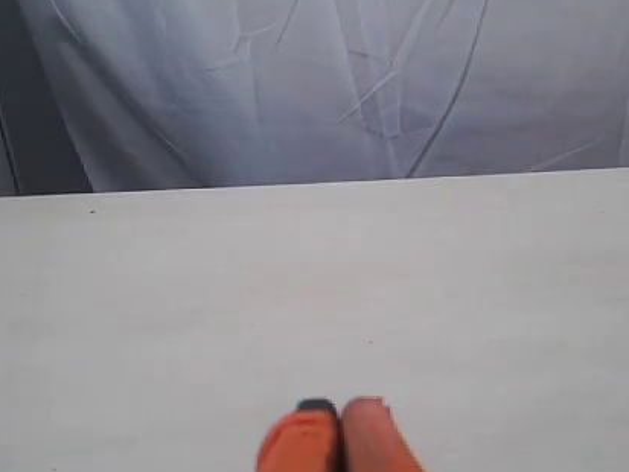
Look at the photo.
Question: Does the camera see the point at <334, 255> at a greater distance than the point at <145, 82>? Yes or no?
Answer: no

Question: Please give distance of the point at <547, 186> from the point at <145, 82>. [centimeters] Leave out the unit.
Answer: 45.4

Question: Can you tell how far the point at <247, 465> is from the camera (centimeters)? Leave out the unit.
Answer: 38.2

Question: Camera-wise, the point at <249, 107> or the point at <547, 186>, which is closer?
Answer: point at <547, 186>

